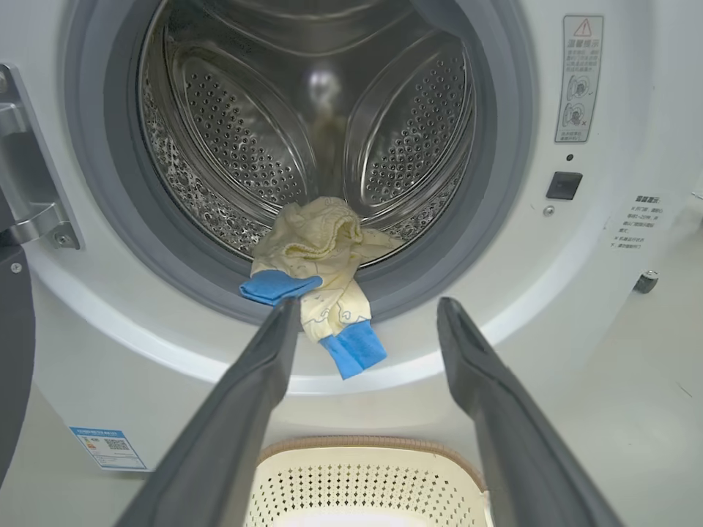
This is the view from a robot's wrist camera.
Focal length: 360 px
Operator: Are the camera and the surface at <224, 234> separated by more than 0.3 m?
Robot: yes
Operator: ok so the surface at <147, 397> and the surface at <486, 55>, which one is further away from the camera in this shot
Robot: the surface at <147, 397>
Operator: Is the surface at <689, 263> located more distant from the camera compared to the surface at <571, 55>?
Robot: yes
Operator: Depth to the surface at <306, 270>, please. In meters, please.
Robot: 0.397 m
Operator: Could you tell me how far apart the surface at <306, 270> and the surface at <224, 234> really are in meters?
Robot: 0.104 m
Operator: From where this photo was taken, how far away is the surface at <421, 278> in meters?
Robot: 0.330 m
